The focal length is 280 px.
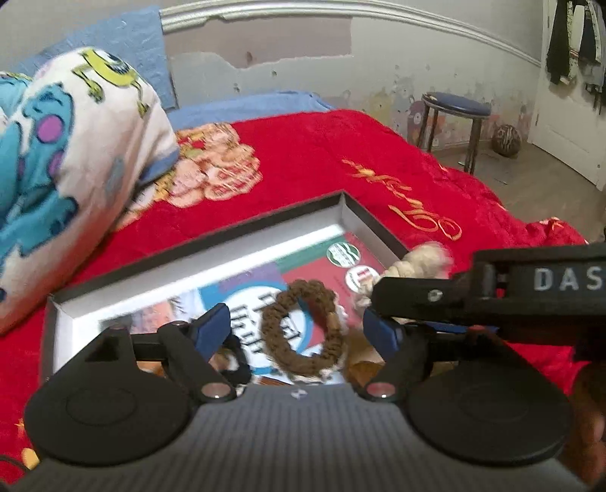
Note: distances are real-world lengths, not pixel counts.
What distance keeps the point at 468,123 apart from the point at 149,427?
6.300 ft

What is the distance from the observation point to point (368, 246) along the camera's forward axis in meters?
0.253

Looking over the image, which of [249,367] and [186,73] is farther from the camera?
[186,73]

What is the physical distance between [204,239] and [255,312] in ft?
0.256

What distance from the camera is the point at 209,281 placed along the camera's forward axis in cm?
23.6

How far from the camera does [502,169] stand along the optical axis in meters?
1.400

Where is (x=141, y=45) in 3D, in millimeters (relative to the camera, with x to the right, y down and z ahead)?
(-507, -626, 639)

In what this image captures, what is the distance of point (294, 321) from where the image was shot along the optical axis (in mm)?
207

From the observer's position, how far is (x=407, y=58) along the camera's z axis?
102.6 cm

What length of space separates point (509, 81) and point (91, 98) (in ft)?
7.463

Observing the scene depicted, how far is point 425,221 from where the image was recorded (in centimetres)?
28.0

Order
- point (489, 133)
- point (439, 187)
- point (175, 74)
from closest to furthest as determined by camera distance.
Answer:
point (439, 187)
point (175, 74)
point (489, 133)

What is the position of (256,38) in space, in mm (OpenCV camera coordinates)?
(-147, -699, 786)

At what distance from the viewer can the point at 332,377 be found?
0.565 feet

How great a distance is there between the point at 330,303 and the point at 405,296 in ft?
0.324

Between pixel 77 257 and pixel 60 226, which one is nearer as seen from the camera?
pixel 60 226

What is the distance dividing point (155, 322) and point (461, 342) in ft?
0.714

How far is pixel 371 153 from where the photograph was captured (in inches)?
16.41

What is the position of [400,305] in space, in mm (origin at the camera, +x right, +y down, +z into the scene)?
(40, 26, 104)

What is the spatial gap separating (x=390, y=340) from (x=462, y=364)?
3.5 centimetres

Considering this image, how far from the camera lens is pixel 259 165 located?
1.276ft

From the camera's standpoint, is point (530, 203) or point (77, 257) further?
point (530, 203)

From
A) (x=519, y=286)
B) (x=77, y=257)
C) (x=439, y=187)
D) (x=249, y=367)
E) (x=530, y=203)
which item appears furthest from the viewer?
(x=530, y=203)
